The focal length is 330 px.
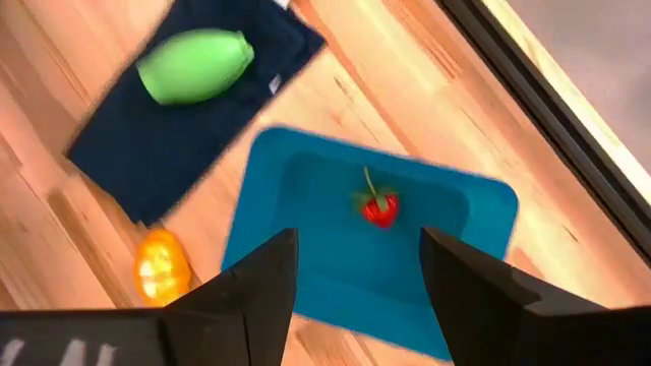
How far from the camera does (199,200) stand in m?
0.307

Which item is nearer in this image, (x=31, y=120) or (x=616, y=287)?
(x=616, y=287)

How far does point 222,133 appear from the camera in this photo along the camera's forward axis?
0.980 feet

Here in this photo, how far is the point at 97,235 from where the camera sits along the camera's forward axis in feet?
1.044

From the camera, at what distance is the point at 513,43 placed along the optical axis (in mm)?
260

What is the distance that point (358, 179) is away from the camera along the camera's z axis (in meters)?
0.288

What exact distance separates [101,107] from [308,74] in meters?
0.193

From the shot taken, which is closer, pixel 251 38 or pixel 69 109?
pixel 251 38

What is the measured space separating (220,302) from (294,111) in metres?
0.251

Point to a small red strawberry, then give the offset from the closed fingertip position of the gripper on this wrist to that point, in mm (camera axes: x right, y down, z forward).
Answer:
(379, 207), offset (27, 1, 149)

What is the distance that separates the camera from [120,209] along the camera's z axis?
0.315 meters

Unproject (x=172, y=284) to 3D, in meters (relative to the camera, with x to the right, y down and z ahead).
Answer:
(-0.138, 0.087, 0.284)

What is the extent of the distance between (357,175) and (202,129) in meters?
0.145

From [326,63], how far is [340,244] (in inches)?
6.31

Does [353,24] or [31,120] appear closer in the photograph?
[353,24]

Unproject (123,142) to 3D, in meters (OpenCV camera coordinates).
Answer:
(-0.191, -0.037, 0.301)

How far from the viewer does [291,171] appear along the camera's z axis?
11.67 inches

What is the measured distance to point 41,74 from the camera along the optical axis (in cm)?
32.5
